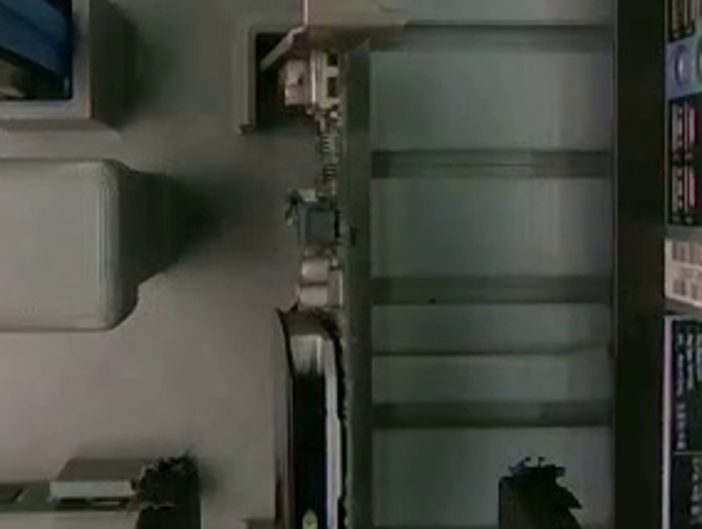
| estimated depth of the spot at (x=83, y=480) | 282 millimetres |
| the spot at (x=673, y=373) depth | 300 millimetres |
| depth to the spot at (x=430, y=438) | 316 millimetres |
